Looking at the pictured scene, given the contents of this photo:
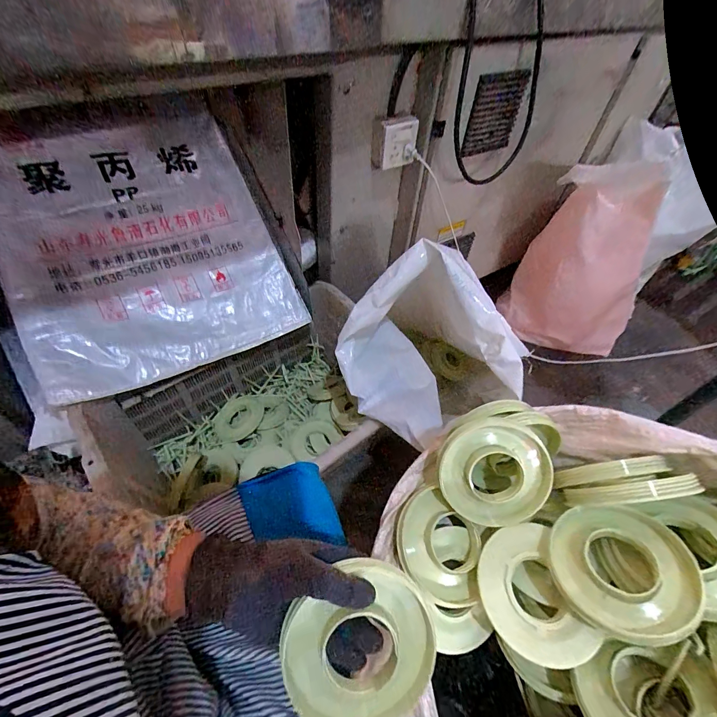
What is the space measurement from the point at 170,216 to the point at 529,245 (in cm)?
103.5

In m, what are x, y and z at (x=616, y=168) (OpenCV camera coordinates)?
(0.561, -0.414, 0.781)

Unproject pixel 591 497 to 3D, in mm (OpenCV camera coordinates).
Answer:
(261, 156, 402)

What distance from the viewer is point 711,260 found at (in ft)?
4.115

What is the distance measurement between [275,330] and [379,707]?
0.729 m

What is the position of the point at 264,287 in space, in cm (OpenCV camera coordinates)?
(-23.5, -17.9, 90.0)

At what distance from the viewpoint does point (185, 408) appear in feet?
2.950

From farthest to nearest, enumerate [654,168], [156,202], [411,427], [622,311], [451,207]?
[622,311] > [451,207] > [156,202] > [654,168] > [411,427]

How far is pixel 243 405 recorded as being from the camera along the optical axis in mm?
962

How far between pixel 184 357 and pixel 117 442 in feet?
0.767

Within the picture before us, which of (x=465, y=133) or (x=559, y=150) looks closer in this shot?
(x=465, y=133)

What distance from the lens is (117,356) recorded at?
76.5 cm

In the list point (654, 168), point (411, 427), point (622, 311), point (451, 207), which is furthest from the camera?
point (622, 311)

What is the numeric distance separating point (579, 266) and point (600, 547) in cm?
81.5

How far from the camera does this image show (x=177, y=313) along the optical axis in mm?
838

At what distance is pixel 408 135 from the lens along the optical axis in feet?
2.354

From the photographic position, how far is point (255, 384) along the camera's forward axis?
0.996 meters

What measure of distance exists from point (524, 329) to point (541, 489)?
89.0 cm

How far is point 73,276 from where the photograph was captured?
2.541 feet

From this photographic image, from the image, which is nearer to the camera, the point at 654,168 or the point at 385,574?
the point at 385,574

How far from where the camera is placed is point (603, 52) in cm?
86.0

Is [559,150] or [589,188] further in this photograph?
[559,150]

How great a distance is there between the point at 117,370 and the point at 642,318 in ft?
5.964
